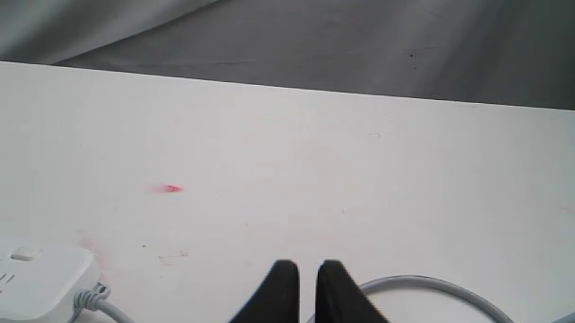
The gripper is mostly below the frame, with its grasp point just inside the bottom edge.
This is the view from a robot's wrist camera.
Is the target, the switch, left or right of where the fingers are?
Left
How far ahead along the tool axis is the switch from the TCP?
About 20.2 centimetres
